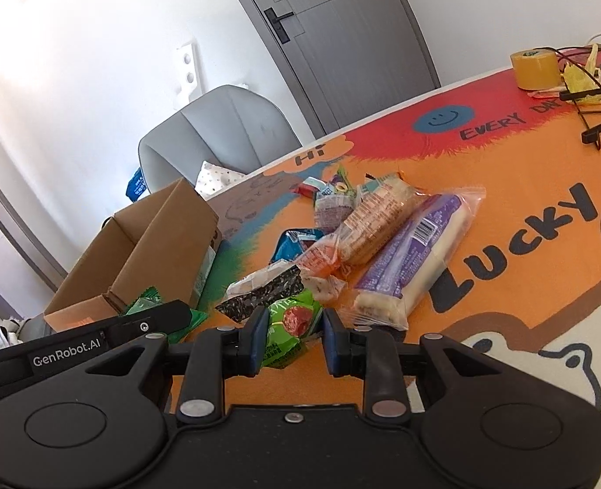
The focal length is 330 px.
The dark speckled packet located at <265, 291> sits 15.2 centimeters from the camera.
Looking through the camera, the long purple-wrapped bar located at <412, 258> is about 20.9 centimeters away.
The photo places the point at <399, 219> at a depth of 25.0 centimeters.
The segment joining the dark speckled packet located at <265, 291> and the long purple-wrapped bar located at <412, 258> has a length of 10.8 centimeters.
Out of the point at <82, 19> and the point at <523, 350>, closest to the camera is the point at <523, 350>.
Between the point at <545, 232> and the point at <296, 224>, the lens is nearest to the point at <545, 232>.
